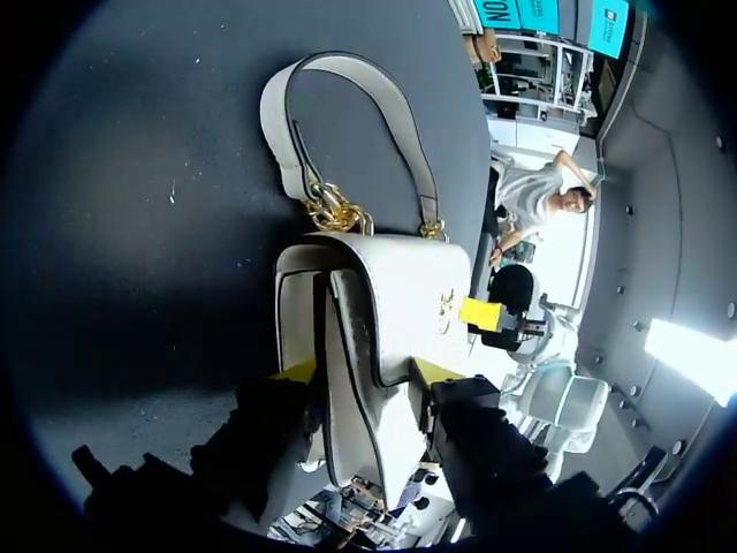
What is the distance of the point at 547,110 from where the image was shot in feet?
7.34

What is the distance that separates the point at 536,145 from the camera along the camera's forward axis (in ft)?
10.20

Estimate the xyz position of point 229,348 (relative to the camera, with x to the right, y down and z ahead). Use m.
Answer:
(-0.059, 0.031, 0.088)

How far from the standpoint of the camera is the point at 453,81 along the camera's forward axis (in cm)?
23.7

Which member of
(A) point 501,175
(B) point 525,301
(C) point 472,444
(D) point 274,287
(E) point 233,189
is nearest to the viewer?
(C) point 472,444

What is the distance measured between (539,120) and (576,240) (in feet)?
7.39

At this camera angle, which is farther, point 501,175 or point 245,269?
point 501,175

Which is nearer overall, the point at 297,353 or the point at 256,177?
the point at 256,177

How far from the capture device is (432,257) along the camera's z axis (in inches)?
5.52

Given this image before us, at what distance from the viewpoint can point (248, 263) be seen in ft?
0.29

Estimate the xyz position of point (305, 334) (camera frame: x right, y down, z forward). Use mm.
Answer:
(-28, 27, 104)

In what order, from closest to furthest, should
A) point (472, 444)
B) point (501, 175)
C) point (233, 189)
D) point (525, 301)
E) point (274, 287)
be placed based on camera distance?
1. point (472, 444)
2. point (233, 189)
3. point (274, 287)
4. point (525, 301)
5. point (501, 175)

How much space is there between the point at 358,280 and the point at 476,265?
1.04m

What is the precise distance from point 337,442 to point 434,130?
0.881 feet

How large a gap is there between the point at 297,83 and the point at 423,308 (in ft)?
0.42

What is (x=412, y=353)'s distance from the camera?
11.8 cm

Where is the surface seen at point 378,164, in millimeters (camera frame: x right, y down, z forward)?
(7, -71, 147)

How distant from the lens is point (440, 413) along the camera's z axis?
0.07 metres

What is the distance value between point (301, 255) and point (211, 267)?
0.04 metres

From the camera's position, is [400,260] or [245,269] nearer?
[245,269]

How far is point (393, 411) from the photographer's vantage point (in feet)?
0.37

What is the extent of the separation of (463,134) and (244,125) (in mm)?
351

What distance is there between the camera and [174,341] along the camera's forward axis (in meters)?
0.07
